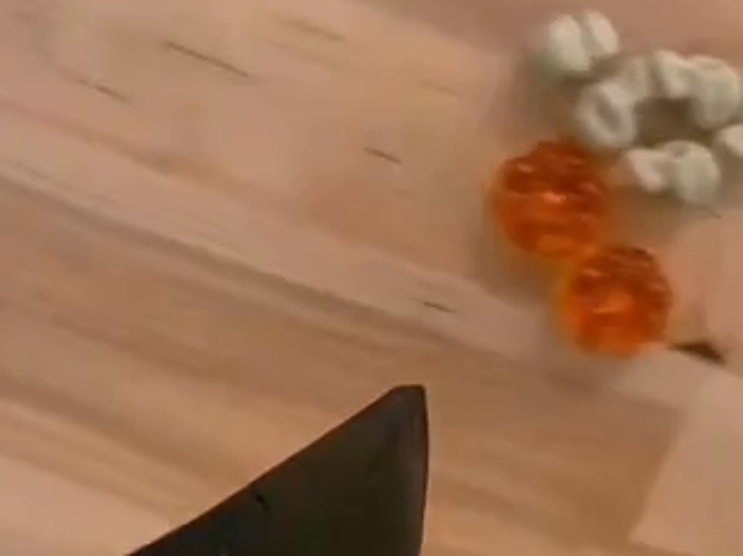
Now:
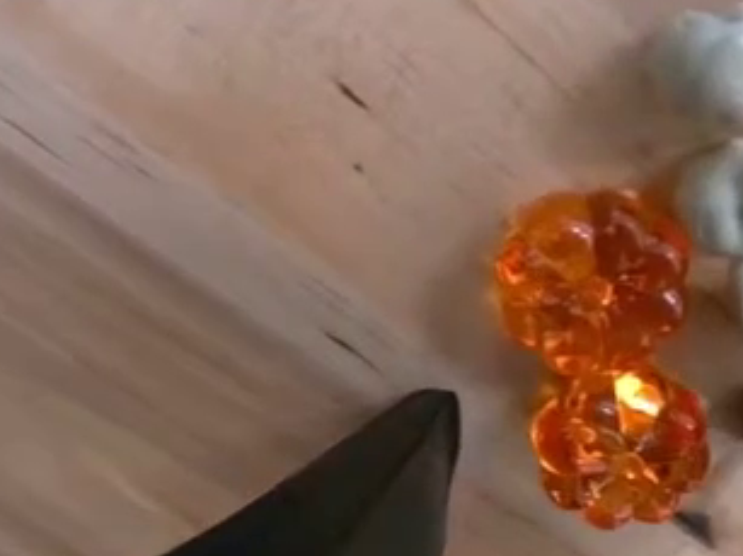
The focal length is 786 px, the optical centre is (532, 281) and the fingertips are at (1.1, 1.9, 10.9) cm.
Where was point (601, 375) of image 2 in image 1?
[575, 250]
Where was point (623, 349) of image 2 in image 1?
[581, 232]
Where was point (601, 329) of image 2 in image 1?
[564, 225]
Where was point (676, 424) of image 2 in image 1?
[635, 265]
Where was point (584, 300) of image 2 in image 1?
[548, 212]
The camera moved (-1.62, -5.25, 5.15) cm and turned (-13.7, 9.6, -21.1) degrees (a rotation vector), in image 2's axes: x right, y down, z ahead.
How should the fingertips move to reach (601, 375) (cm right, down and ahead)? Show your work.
Same point in image 1: (575, 250)
Lens distortion: small
Corrected for the turn = (575, 250) rotated by (13.7, -9.6, 21.1) degrees = (489, 54)
Shift in y = 54 - 375 = -321 px
Pixels from centre = 54 - 281 = -227 px
Depth = (focal length * move down - pixels from centre * move ahead) / shift = (786 * (-5.25) - (-227) * 5.15) / (-321) = (-4126.5 - (-1169.05)) / (-321) = -2957.45 / (-321) = 9.2 cm
Right of the camera = (x - centre x) * depth / focal length = (601 - 532) * 9.2 / 786 = 0.8 cm
Down from the camera = (y - centre y) * depth / focal length = (375 - 281) * 9.2 / 786 = 1.1 cm
Offset = (right, down, depth) - fingertips = (0.8, 1.1, 9.2) - (1.1, 1.9, 10.9) = (-0.3, -0.8, -1.7) cm
Between the fingers? maybe
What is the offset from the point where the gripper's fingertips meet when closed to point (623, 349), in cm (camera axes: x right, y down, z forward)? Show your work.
Same point in image 1: (581, 232)
Lens distortion: small
Corrected for the turn = (581, 232) rotated by (13.7, -9.6, 21.1) degrees = (501, 38)
Shift in y = 38 - 349 = -311 px
Pixels from centre = 38 - 281 = -243 px
Depth = (focal length * move down - pixels from centre * move ahead) / shift = (786 * (-5.25) - (-243) * 5.15) / (-311) = (-4126.5 - (-1251.45)) / (-311) = -2875.05 / (-311) = 9.2 cm
Right of the camera = (x - centre x) * depth / focal length = (623 - 532) * 9.2 / 786 = 1.1 cm
Down from the camera = (y - centre y) * depth / focal length = (349 - 281) * 9.2 / 786 = 0.8 cm
Offset = (right, down, depth) - fingertips = (1.1, 0.8, 9.2) - (1.1, 1.9, 10.9) = (0.0, -1.1, -1.7) cm
Between the fingers? maybe
